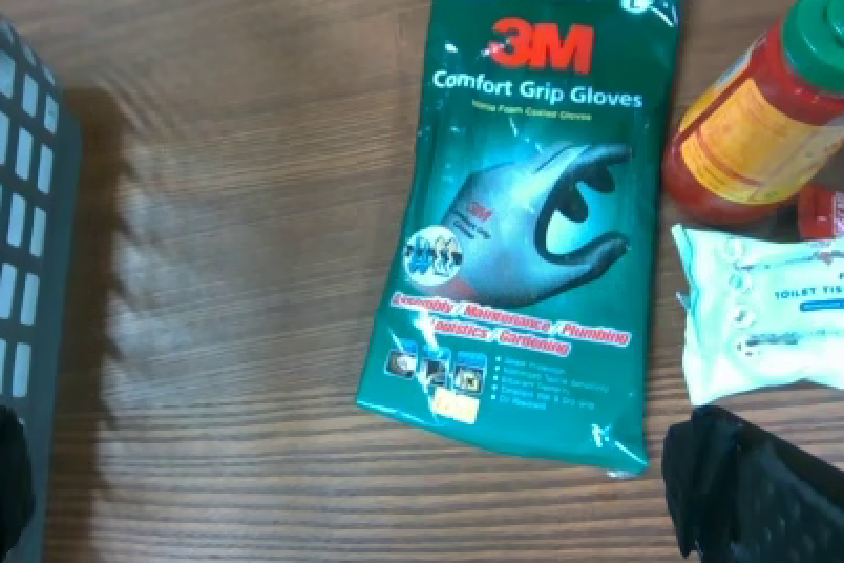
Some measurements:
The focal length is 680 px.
### To tow the bottle at (765, 127) further from the centre of the photo, which side of it should the rope be tied to, right or left?
right

### If an object at the centre and the bottle at (765, 127) were listed from left to right, would the bottle at (765, 127) be listed before or after the centre object?
after

